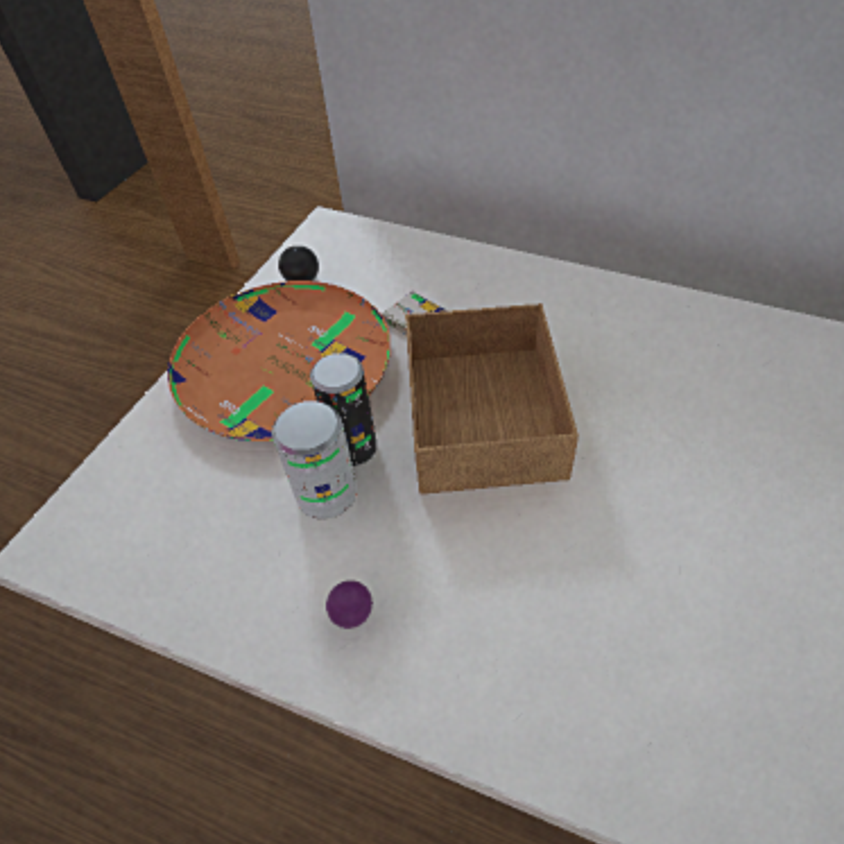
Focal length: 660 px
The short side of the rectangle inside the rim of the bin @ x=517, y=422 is 15.8 cm.
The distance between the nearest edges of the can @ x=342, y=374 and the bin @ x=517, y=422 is 4.4 cm.
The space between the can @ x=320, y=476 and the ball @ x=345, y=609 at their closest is 8.5 cm.
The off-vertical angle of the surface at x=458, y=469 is 0 degrees.
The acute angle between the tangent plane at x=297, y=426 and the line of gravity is 90 degrees.
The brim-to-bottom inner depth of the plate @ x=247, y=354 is 2.3 cm.
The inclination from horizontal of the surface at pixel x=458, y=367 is 2 degrees.
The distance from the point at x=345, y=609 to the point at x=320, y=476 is 12.6 cm.
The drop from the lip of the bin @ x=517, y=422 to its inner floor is 7.6 cm.
